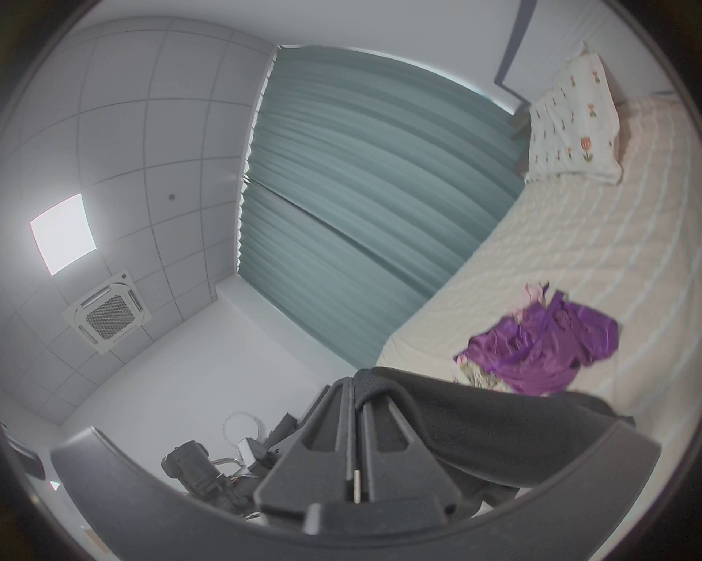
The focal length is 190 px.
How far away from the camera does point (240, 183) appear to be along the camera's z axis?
206.9cm

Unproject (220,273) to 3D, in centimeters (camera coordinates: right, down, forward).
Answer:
(-211.1, -11.9, 270.6)

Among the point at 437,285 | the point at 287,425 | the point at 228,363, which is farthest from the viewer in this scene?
the point at 228,363

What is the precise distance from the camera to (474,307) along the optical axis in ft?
2.271

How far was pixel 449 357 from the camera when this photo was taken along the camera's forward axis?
2.082ft

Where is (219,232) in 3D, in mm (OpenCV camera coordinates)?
(-1807, -661, 2256)

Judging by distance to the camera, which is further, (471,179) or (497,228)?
(471,179)

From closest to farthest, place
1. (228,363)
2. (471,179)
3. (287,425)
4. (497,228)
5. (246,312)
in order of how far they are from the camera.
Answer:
(497,228) → (471,179) → (287,425) → (228,363) → (246,312)

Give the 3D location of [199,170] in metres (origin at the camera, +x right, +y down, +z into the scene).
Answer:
(-1.589, -1.165, 1.487)

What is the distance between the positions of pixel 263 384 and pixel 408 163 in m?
3.098

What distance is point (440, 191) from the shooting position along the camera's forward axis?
1.257m

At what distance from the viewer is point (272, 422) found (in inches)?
81.32

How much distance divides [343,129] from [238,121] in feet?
4.074

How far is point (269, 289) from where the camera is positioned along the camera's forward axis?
2800 millimetres

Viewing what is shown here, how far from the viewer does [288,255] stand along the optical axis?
227.8 centimetres

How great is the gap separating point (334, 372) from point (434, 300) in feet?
6.525

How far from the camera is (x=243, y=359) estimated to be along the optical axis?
8.092 ft

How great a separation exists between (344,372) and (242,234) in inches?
99.58

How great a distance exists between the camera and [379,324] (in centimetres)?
210.8

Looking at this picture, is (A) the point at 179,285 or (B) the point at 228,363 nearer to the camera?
(A) the point at 179,285

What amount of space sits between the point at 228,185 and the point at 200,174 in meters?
0.425

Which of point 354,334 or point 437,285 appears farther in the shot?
point 354,334

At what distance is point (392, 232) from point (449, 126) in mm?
948
